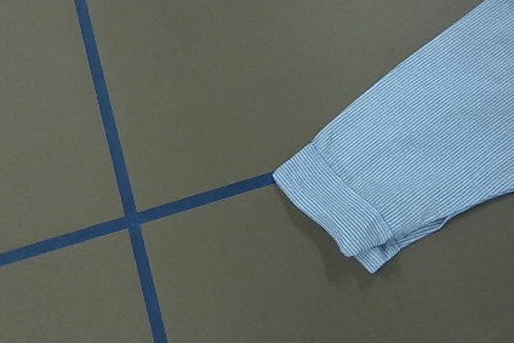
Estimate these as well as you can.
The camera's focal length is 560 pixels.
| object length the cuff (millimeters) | 113 |
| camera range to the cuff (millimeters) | 471 |
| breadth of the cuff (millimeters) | 38 |
